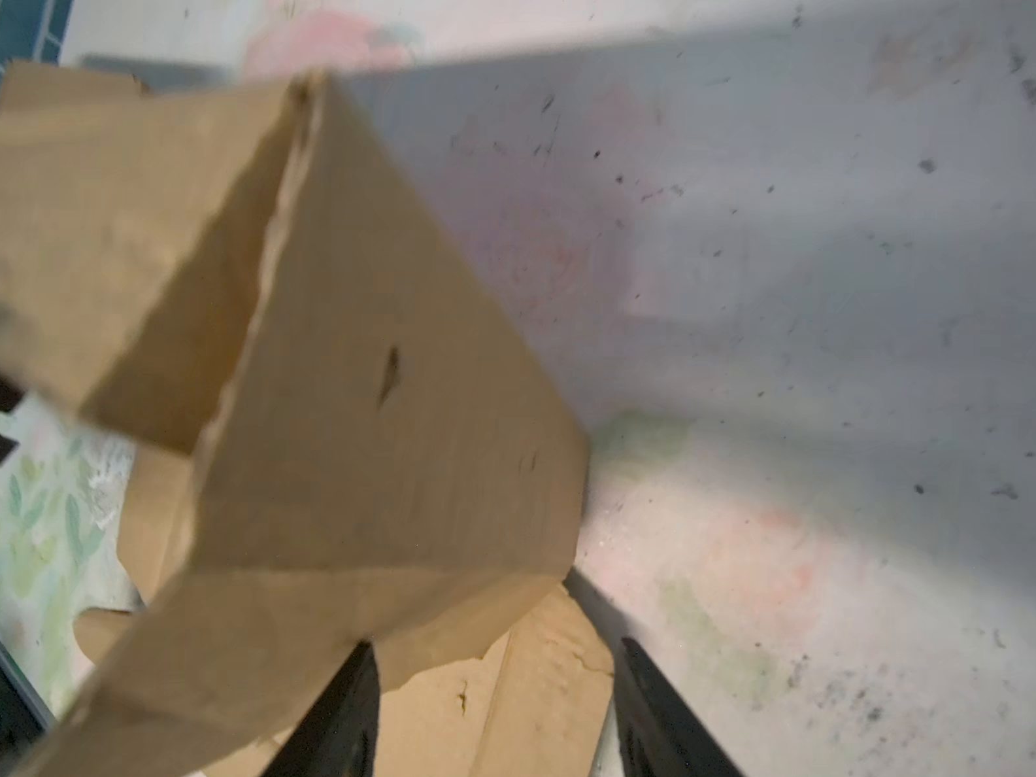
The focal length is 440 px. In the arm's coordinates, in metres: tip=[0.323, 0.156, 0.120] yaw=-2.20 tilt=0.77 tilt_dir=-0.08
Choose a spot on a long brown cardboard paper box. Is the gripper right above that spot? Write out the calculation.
Long brown cardboard paper box: pixel (192, 259)
Going straight down, the gripper lands at: (598, 576)
Offset right in the picture ≈ -0.005 m
Offset up in the picture ≈ 0.058 m
Picture right, in the arm's axes = (cos(yaw), sin(yaw)) = (cos(-2.20), sin(-2.20)) = (-0.589, -0.808)
Picture up, in the arm's axes = (-sin(yaw), cos(yaw)) = (0.808, -0.589)
Move = offset right × picture right + offset up × picture up = -0.005 × (-0.589, -0.808) + 0.058 × (0.808, -0.589) = (0.050, -0.030) m
Target = tip + move = (0.323, 0.156) + (0.050, -0.030) = (0.373, 0.126) m
Distance to move = √(0.050² + (-0.030)²) = 0.058 m
Lined up (within 0.02 m)? 0.058 ≥ 0.02, so no
